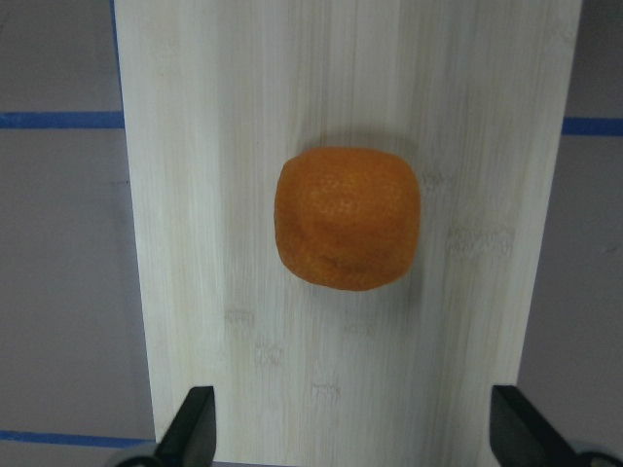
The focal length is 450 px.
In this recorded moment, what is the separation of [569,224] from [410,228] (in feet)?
0.401

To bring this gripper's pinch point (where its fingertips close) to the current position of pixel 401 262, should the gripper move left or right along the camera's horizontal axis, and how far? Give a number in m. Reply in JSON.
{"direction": "right", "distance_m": 0.027}

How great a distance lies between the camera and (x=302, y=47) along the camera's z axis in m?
0.238

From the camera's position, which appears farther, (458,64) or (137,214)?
(137,214)

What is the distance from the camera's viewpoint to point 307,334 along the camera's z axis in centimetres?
28.9

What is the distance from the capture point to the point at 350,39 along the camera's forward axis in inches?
9.26

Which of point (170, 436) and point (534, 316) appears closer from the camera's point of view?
point (170, 436)

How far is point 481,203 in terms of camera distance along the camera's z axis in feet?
0.845

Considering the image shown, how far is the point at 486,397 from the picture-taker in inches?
11.66

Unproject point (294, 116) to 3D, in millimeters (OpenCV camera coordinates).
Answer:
(-12, -64, 248)

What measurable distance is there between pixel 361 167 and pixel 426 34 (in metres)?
0.089

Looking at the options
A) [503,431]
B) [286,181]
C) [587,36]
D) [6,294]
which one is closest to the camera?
[503,431]

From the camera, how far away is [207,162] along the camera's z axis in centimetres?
25.9

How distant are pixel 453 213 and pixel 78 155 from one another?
0.736 ft

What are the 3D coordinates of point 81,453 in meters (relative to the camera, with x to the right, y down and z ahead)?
(-0.179, 0.169, 0.341)

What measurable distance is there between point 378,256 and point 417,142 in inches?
3.28

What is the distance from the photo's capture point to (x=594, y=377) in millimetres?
293

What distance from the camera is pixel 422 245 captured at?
0.267 m

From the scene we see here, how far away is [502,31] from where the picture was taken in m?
0.230

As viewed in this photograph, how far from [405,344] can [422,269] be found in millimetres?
52

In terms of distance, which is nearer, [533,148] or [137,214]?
[533,148]

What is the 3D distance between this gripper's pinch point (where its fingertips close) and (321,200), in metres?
0.081

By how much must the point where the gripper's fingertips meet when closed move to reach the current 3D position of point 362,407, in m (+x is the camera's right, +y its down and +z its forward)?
(0.020, 0.059, 0.143)

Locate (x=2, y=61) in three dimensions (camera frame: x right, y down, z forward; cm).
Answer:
(-17.9, -9.8, 25.5)

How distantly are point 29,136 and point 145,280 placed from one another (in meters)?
0.109

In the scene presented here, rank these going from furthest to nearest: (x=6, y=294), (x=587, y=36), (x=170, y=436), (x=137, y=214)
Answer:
1. (x=6, y=294)
2. (x=137, y=214)
3. (x=587, y=36)
4. (x=170, y=436)

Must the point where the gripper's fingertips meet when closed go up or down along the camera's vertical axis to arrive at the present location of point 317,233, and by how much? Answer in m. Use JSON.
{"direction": "up", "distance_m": 0.058}
